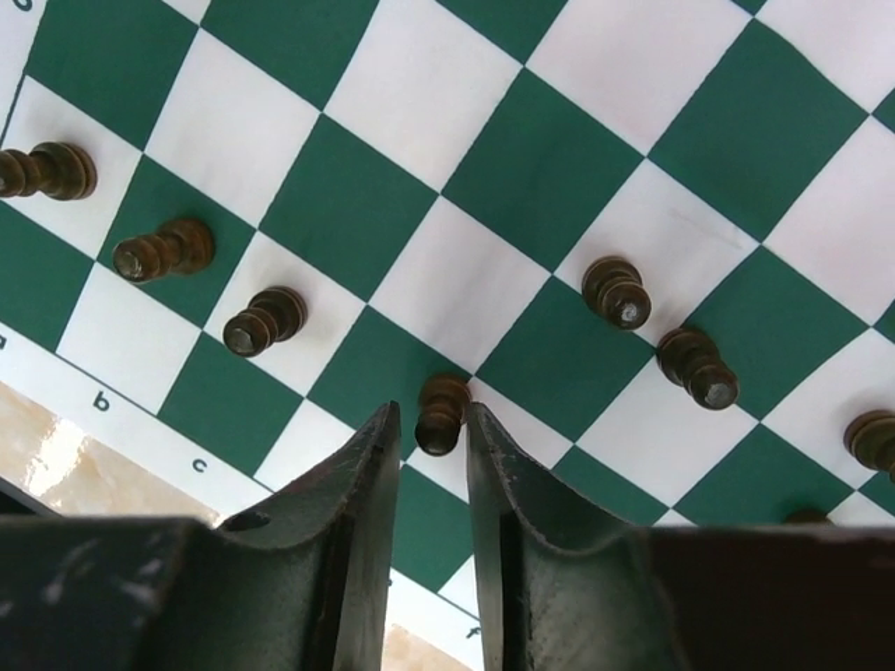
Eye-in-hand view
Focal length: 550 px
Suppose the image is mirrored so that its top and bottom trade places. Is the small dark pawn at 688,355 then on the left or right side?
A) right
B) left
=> A
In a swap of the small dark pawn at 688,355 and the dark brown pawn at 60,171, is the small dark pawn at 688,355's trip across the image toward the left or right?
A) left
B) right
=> A
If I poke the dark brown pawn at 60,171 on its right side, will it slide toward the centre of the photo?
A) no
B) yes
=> A
